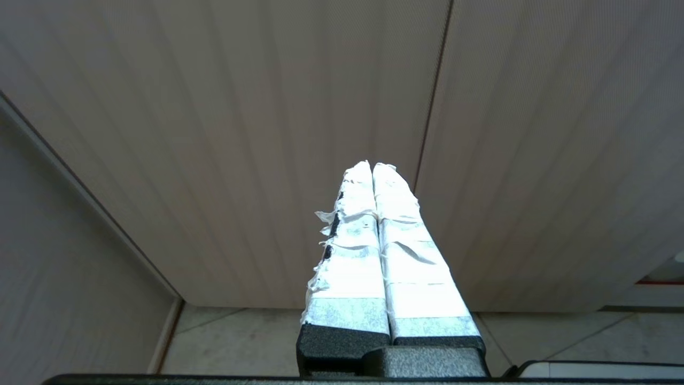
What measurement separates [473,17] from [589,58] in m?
0.112

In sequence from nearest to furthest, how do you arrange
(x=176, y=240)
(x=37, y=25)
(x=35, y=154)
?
(x=37, y=25)
(x=35, y=154)
(x=176, y=240)

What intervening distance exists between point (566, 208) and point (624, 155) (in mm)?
95

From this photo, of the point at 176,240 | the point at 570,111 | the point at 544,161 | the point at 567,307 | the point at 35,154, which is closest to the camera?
the point at 570,111

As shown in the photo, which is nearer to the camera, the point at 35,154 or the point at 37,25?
the point at 37,25

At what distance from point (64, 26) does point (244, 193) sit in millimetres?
232

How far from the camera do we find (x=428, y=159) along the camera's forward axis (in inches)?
15.20

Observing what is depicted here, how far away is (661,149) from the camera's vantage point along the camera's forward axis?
36.9 centimetres

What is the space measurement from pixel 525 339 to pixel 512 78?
0.621 meters

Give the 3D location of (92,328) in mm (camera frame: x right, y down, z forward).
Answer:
(-381, 200, 525)

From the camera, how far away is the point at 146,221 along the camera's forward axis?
498mm

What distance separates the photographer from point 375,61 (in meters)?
0.299

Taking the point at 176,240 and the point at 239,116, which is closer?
the point at 239,116

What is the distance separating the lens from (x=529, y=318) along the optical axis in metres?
0.748

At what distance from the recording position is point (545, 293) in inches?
25.22

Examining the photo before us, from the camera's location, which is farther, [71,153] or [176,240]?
[176,240]

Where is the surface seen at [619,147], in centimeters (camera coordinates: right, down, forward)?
(29.3, -5.2, 36.9)

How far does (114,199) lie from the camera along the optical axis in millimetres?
462

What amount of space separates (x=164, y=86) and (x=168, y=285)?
522 millimetres

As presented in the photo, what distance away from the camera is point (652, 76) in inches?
12.01

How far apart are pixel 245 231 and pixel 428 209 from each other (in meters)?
0.259

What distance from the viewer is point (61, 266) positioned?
0.470 metres

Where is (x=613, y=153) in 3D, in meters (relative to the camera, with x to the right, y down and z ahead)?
(0.291, -0.047, 0.374)
